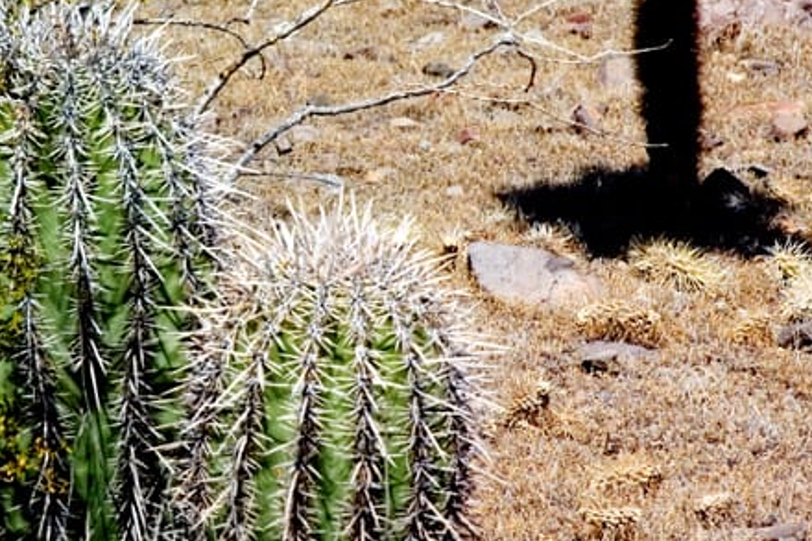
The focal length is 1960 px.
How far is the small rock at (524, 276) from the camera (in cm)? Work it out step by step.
Endpoints: (468, 269), (597, 286)
Actual size ≈ 37.6 cm
Size in the image = √((597 − 468)² + (286 − 269)²) = 130 px
Distance = focal length × actual size ÷ size in the image = 1960 × 37.6 ÷ 130 = 566.9 cm
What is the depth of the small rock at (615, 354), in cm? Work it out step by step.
Endpoints: (578, 355), (653, 354)
Actual size ≈ 20.3 cm
Size in the image = √((653 − 578)² + (355 − 354)²) = 75 px
Distance = focal length × actual size ÷ size in the image = 1960 × 20.3 ÷ 75 = 530.5 cm
